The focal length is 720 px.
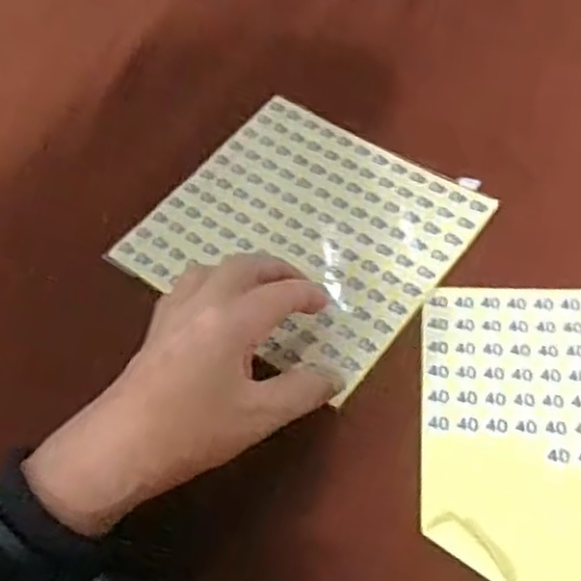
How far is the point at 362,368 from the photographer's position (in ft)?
1.20

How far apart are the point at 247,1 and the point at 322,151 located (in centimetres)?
17.8

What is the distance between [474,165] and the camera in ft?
1.48

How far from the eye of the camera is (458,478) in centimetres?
32.8

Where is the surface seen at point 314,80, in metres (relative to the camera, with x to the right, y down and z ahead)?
(0.018, -0.150, 0.511)

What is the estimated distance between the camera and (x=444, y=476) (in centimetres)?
32.9

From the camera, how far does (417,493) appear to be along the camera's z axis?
0.33 m

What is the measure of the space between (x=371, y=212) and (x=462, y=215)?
53 mm

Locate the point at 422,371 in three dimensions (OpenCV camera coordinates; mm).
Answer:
(68, 41, 362)

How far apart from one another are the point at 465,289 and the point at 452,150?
0.12m

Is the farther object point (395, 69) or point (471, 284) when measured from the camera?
point (395, 69)

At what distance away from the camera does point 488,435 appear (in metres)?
0.34

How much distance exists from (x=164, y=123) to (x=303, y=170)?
0.12 meters

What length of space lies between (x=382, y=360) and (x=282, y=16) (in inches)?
12.00

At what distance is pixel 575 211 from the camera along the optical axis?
420 millimetres

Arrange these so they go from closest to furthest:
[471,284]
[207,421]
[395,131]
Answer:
1. [207,421]
2. [471,284]
3. [395,131]

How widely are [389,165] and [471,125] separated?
0.239 ft

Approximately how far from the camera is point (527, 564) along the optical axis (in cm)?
30.3

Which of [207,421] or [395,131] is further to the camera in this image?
[395,131]

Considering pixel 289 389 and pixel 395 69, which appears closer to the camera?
pixel 289 389

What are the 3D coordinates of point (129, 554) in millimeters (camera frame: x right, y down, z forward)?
(-64, 106, 293)

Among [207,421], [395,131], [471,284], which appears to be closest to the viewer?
[207,421]

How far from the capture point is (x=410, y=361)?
36.5 centimetres
